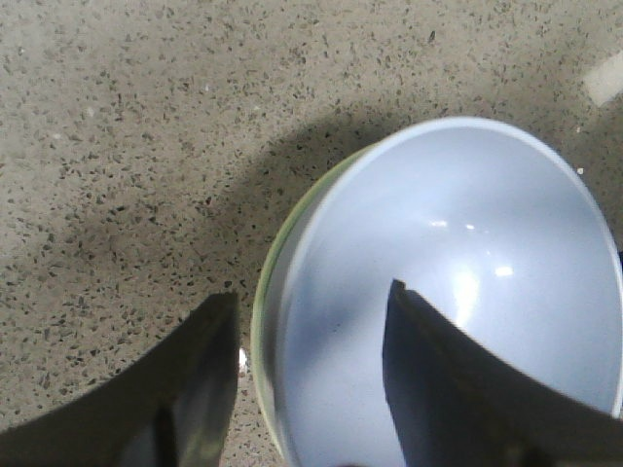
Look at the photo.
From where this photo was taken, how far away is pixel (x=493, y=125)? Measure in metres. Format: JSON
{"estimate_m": 0.147}
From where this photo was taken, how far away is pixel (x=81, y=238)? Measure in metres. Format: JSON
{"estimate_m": 0.183}
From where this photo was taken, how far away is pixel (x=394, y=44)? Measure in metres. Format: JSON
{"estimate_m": 0.215}
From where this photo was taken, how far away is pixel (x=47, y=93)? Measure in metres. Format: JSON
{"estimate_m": 0.183}
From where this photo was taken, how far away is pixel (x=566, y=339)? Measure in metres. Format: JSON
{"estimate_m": 0.187}
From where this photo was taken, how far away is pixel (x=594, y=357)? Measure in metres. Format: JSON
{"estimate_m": 0.179}
